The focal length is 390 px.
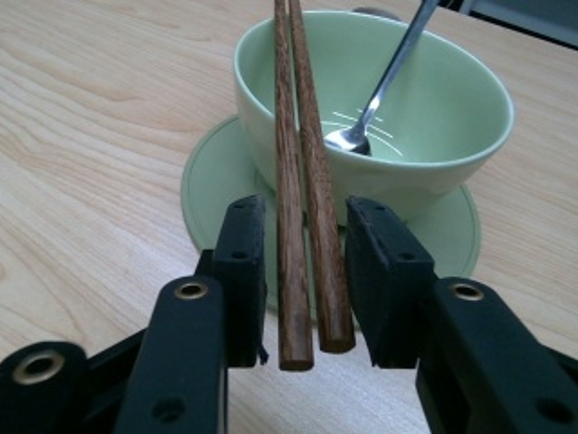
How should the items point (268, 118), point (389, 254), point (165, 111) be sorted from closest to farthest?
point (389, 254) < point (268, 118) < point (165, 111)

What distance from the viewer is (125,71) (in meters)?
0.269

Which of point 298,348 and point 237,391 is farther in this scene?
point 237,391

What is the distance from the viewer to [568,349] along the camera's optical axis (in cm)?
17.5

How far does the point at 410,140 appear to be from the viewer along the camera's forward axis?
22.1 centimetres

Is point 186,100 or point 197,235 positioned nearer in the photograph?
point 197,235

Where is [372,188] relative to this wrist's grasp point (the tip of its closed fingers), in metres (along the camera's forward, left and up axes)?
(0.028, -0.025, 0.016)

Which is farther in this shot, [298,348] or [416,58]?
[416,58]

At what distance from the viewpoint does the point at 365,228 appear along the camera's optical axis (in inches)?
3.43

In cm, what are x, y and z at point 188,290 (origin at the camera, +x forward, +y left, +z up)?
(7.2, 1.9, -1.4)

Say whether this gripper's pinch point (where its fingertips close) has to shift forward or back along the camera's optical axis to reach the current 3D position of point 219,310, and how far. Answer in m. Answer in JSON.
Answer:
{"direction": "back", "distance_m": 0.047}

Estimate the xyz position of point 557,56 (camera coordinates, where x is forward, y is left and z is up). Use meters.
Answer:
(0.380, -0.255, 0.152)

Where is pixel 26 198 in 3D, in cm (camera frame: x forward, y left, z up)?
(18.6, 12.9, 0.9)

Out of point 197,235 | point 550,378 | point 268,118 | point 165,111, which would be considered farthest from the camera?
point 165,111

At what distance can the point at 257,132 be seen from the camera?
149mm

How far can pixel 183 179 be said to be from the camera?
0.203m

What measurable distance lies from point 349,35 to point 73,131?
16.5cm

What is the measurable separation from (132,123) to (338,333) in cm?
20.2

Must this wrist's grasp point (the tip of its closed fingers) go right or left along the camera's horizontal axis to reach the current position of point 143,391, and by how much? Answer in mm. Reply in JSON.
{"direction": "left", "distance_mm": 23}

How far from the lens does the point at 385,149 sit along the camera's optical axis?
225 mm

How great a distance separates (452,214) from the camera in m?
0.213

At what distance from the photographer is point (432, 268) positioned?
0.241 feet

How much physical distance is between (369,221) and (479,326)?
0.033m

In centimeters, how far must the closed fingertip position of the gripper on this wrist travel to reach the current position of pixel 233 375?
6.8

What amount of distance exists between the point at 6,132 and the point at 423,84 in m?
0.232

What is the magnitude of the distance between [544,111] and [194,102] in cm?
26.6

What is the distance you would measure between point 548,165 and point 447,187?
0.527ft
